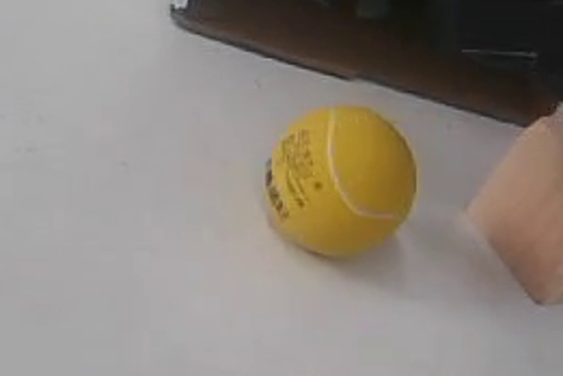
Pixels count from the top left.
To grasp the yellow tennis ball at column 339, row 176, the gripper must open about 2.3 inches.
